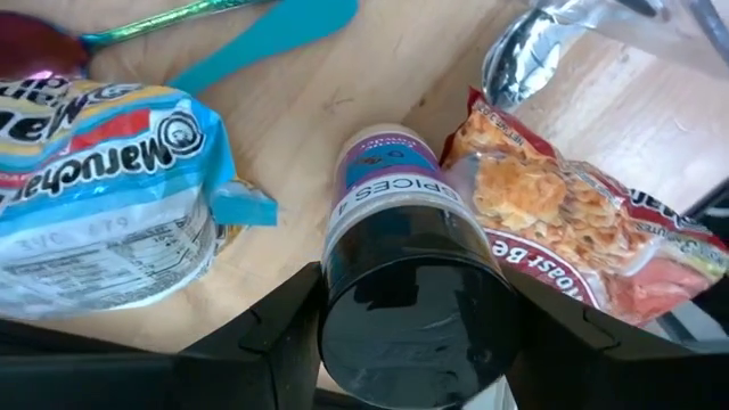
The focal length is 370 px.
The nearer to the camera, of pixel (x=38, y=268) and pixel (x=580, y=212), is pixel (x=38, y=268).
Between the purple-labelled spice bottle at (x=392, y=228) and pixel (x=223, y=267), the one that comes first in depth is the purple-labelled spice bottle at (x=392, y=228).
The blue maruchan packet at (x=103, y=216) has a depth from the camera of 0.080 m.
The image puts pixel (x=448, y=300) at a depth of 0.075 m.
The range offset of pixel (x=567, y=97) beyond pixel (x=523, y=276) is 0.104 m.
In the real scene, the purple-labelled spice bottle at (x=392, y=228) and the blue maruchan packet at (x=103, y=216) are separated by 0.064 m, point to point.
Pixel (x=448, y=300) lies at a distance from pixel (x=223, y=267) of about 0.167 m.
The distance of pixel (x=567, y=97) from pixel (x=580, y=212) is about 0.083 m.
